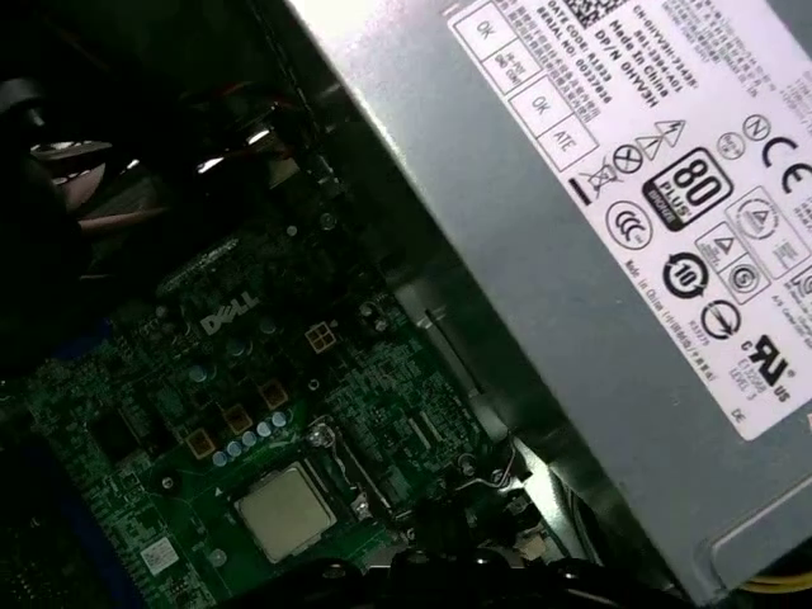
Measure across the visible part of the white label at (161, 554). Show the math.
Physical size ≈ 1.4 cm
Opposite edges: (146, 565), (172, 548)
Apparent size = √((172 - 146)² + (565 - 548)²) = 31 px
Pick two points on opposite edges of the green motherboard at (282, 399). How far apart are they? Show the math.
Physical size ≈ 15.8 cm
Opposite edges: (97, 519), (408, 319)
Apparent size = √((408 - 97)² + (519 - 319)²) = 370 px
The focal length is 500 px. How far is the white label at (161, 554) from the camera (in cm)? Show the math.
Distance from the camera = focal length × physical size / apparent size = 500 × 1.4 / 31 = 22.6 cm
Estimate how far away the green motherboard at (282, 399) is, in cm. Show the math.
Distance from the camera = focal length × physical size / apparent size = 500 × 15.8 / 370 = 21.4 cm
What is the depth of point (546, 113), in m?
0.08
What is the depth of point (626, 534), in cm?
8.8
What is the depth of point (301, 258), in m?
0.22
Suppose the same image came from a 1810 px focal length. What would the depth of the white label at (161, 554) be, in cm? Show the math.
Distance from the camera = focal length × physical size / apparent size = 1810 × 1.4 / 31 = 81.7 cm
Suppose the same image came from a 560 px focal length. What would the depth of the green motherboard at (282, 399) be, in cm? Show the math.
Distance from the camera = focal length × physical size / apparent size = 560 × 15.8 / 370 = 23.9 cm
